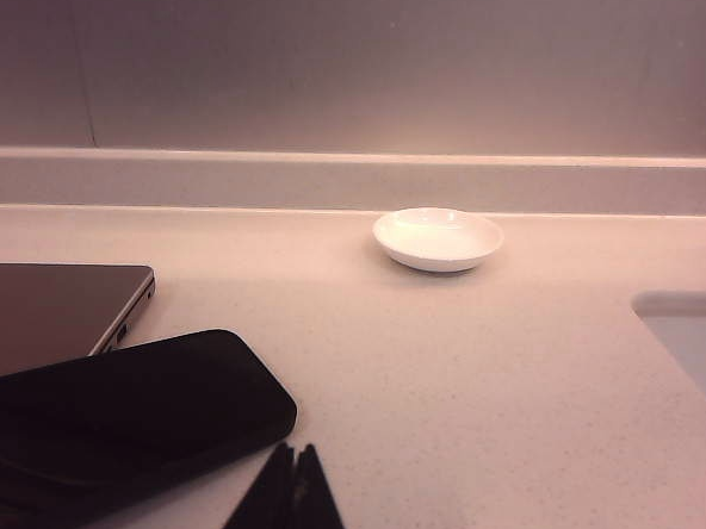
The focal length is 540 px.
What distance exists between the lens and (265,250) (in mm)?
444

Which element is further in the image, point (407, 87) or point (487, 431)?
point (407, 87)

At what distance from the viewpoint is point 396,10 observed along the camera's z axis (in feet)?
1.511

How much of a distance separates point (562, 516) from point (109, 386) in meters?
0.204

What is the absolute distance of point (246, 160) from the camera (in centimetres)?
50.5

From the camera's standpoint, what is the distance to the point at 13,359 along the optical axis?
272 mm

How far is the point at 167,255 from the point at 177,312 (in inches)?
3.56

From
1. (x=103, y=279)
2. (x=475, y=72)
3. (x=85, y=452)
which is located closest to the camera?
(x=85, y=452)

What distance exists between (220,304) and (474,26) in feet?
1.046

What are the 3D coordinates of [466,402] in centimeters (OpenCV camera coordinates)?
(5.9, 7.2, 28.4)

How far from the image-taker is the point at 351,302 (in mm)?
373

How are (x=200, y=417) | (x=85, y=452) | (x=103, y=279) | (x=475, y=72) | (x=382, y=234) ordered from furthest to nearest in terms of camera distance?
(x=475, y=72) > (x=382, y=234) > (x=103, y=279) > (x=200, y=417) > (x=85, y=452)

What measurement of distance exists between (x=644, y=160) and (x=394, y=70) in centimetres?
25.1

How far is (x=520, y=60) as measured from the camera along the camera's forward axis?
48.0 cm

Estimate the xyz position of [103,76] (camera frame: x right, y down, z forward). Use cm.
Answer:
(-22.4, -16.9, 48.5)

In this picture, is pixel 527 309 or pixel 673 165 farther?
pixel 673 165

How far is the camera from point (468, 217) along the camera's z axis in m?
0.470

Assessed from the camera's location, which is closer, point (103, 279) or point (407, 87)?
point (103, 279)

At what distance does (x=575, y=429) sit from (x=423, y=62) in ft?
1.110

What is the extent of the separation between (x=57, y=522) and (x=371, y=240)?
32.0cm

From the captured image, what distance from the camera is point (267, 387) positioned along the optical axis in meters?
0.272

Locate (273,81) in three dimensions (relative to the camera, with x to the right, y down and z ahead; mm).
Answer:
(-72, -165, 488)

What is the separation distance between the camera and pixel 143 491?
0.215 meters
